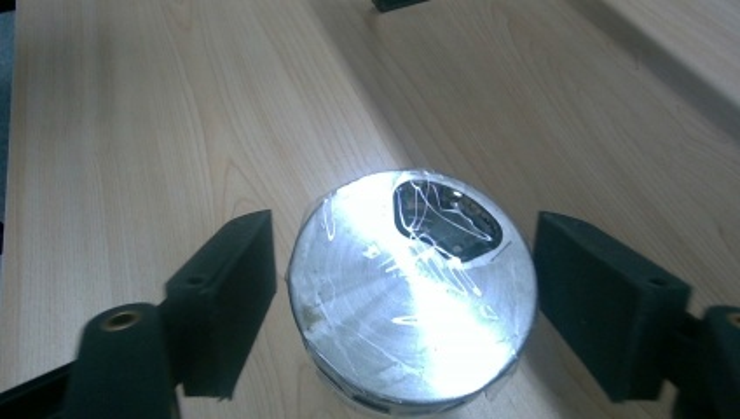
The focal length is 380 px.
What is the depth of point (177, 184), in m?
0.304
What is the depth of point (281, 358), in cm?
23.3
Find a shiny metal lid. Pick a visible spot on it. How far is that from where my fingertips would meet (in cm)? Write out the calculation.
Where the fingertips would meet: pixel (399, 231), depth ~ 11.2 cm
Shiny metal lid: pixel (384, 348), depth ~ 8.4 cm
Forward = object depth - fingertip depth = 8.4 - 11.2 = -2.8 cm
Right of the fingertips ~ -0.5 cm
Down from the fingertips ~ 2.4 cm
Distance = sqrt(forward**2 + right**2 + down**2) = sqrt((-2.8)**2 + (-0.5)**2 + 2.4**2) = 3.7 cm
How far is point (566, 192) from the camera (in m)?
0.296
